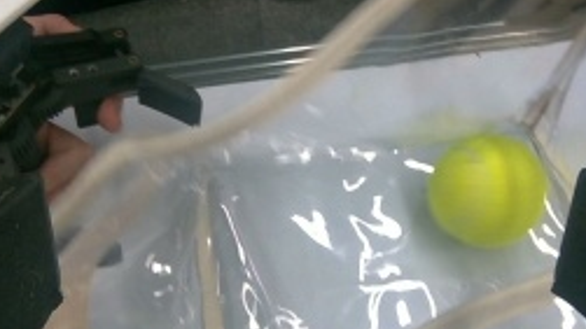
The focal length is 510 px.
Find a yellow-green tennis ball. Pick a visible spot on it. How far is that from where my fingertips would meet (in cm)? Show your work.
Where the fingertips would meet: at (310, 227), depth ≈ 11.2 cm
Yellow-green tennis ball: at (489, 183), depth ≈ 28.2 cm
Forward = object depth − fingertip depth = 28.2 − 11.2 = 17.0 cm
Right of the fingertips ≈ 11.3 cm
Down from the fingertips ≈ -1.5 cm
Straight-line distance = √(forward² + right² + down²) = √(17.0² + 11.3² + (-1.5)²) = 20.5 cm
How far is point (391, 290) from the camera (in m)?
0.315
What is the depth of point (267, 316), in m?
0.313
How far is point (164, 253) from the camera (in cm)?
33.1
